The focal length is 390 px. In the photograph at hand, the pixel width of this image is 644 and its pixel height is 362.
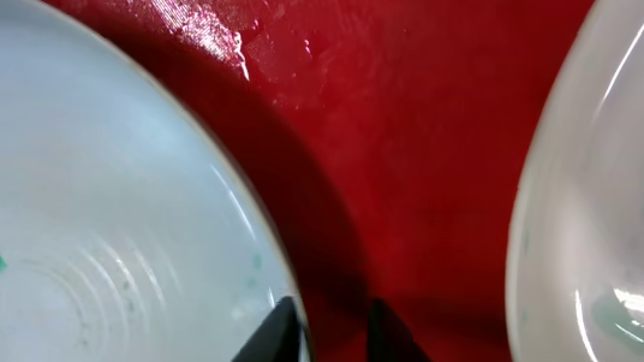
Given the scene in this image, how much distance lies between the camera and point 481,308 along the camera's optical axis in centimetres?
9.5

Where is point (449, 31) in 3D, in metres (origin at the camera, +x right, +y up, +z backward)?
(0.027, 0.032, -0.082)

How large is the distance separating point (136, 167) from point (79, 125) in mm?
19

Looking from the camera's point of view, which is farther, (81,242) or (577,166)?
(81,242)

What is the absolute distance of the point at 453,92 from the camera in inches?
3.32

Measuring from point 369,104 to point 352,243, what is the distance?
1.37 inches

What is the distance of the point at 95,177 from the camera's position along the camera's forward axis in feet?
0.347

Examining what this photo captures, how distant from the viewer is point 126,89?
9.7 cm

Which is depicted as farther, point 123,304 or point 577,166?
point 123,304

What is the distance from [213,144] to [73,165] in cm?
4.2

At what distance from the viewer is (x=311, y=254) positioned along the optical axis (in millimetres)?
102

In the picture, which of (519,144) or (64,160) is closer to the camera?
(519,144)

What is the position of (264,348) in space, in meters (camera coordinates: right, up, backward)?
(-0.010, -0.029, -0.069)

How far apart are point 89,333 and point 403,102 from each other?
114 mm

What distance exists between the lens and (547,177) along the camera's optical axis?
8.1cm

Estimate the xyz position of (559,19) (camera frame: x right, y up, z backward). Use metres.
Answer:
(0.048, 0.033, -0.076)

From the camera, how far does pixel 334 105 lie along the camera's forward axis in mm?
91

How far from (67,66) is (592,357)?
0.142 metres

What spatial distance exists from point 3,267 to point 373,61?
126 mm

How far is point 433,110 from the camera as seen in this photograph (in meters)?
0.086

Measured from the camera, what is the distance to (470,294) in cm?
9.5
